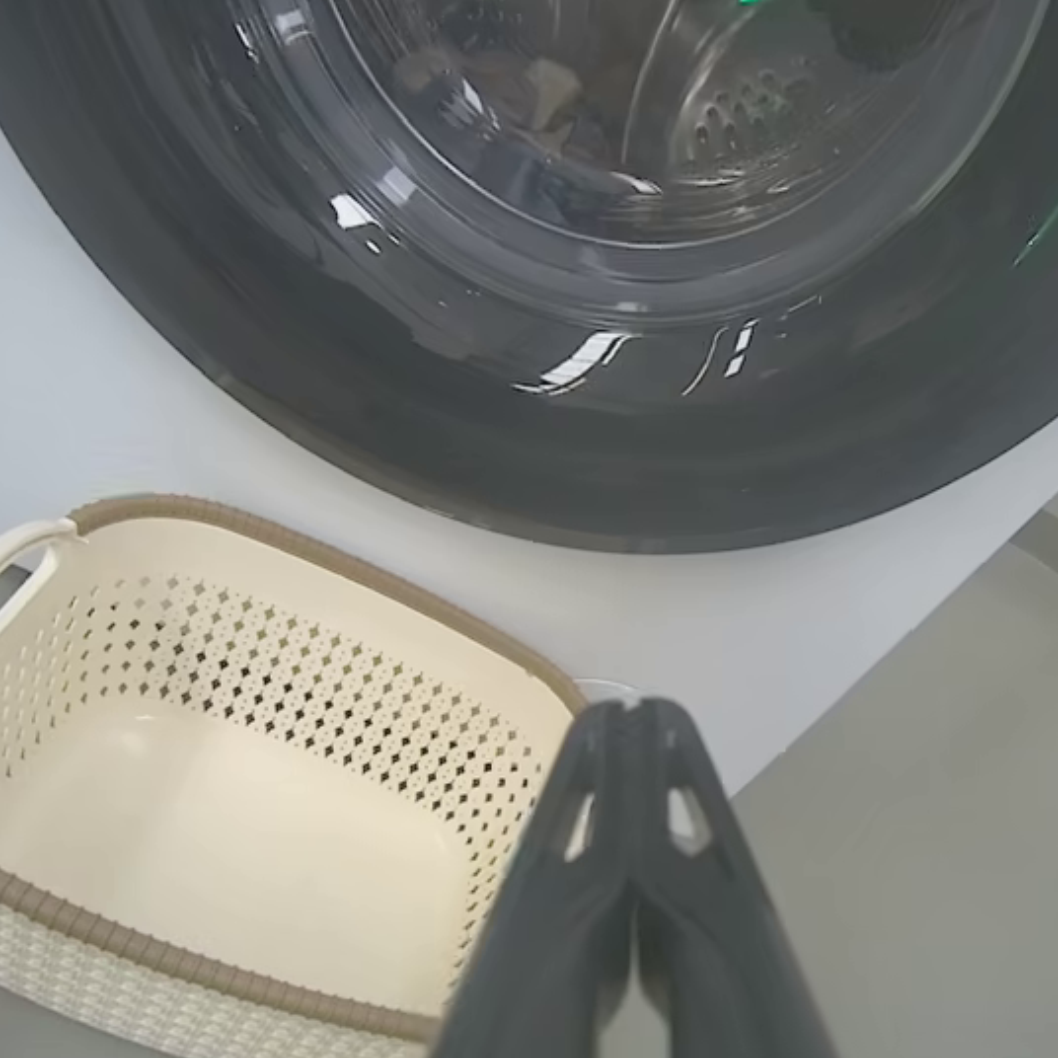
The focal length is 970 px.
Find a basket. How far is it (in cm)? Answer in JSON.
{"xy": [216, 758], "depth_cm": 54.3}
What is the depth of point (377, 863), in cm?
55.0
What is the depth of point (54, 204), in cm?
35.9
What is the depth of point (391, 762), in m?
0.57
